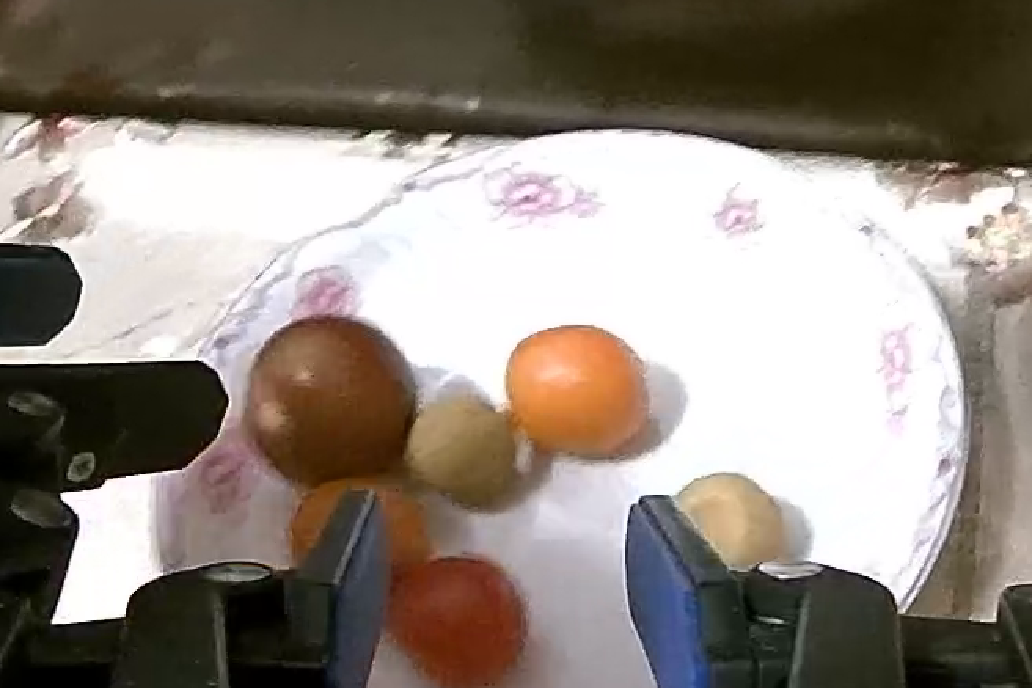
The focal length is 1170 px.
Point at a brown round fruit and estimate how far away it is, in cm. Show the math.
Position in the image: (332, 390)
Edges: (329, 318), (329, 479)
Size in the image = 479 − 318 = 161 px
Real size ≈ 3.7 cm
Depth = focal length × real size / size in the image = 1170 × 3.7 / 161 = 26.9 cm
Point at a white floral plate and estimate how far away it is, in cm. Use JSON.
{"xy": [795, 340], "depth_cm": 27.4}
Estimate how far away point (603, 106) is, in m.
0.342
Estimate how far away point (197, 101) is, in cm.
39.6
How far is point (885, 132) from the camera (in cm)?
31.4
